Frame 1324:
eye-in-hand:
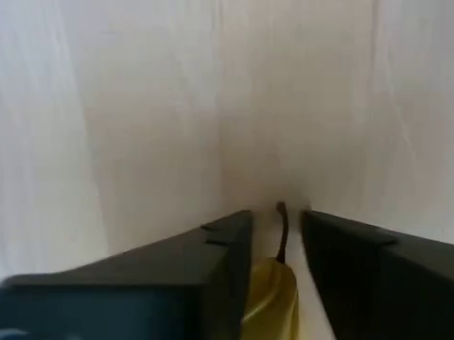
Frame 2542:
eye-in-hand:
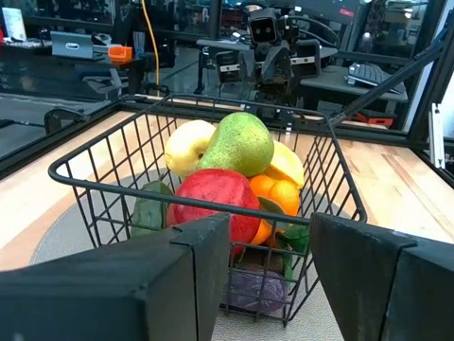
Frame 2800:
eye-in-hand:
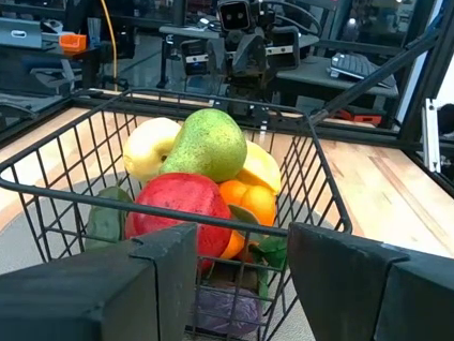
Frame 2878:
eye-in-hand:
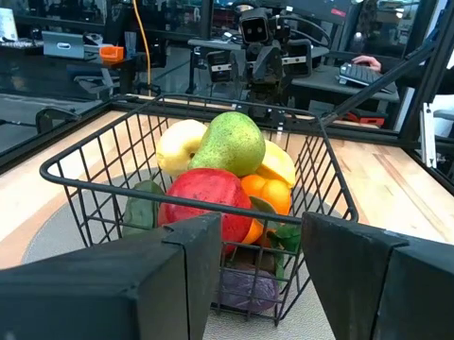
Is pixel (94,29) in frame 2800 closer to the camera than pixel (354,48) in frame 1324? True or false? False.
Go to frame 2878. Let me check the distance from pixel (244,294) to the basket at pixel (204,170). 4.7 inches.
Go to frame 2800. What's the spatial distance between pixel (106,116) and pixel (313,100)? 28.4 inches.
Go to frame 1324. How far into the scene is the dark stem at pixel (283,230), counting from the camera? 4.2 inches.
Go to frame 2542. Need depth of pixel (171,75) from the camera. 120.1 inches.
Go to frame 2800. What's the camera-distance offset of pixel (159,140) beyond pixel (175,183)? 5.0 inches.
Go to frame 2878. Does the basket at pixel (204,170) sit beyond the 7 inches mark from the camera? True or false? True.
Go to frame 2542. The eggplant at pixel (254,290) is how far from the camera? 10.6 inches.
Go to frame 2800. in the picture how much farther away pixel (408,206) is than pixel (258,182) 6.4 inches.
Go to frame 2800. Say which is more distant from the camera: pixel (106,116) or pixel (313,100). Pixel (313,100).
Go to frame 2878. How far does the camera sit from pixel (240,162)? 13.6 inches.
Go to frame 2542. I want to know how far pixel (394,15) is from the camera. 115.0 inches.
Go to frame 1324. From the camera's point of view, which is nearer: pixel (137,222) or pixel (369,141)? Pixel (369,141).
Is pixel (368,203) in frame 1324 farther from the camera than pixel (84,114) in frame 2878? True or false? False.
